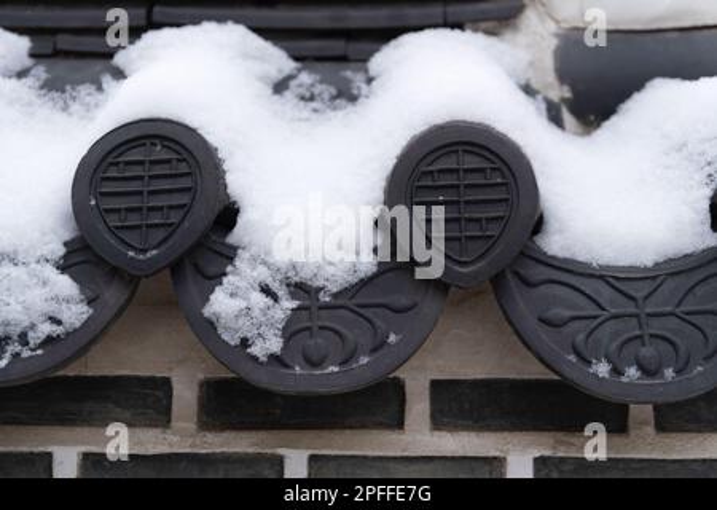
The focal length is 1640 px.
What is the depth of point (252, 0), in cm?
165.3
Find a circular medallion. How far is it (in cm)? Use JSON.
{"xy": [147, 195], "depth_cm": 149.1}
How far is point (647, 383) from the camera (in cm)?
146.3
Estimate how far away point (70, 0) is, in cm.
165.9
